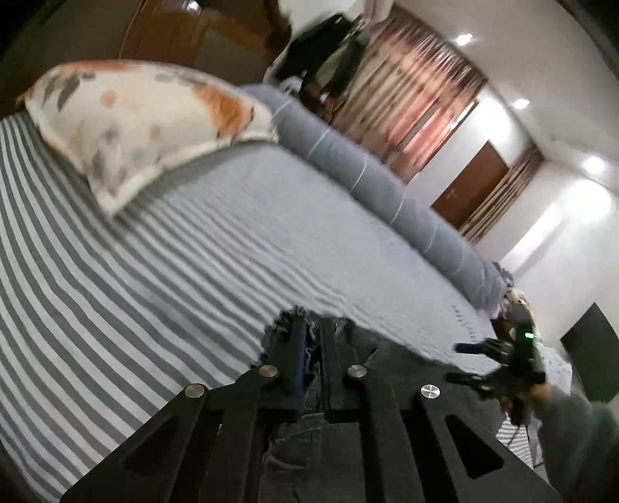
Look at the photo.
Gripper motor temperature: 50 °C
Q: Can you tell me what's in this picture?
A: A gripper reaches over a dark garment on a bed, with a cushion, a bolster, curtains and another hand-held gripper also in view.
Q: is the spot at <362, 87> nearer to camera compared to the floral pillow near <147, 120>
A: No
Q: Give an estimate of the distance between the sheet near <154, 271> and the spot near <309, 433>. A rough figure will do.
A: 180 millimeters
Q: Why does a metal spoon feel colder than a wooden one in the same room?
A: Metal conducts heat away from your hand faster than wood does.
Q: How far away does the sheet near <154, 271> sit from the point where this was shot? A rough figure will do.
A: 175 millimeters
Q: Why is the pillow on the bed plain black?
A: It isn't plain black; it is a cream pillow with a floral pattern in orange and grey.
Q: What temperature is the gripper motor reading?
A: The gripper motor is reading 50 °C.
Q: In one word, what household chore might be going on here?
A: Folding
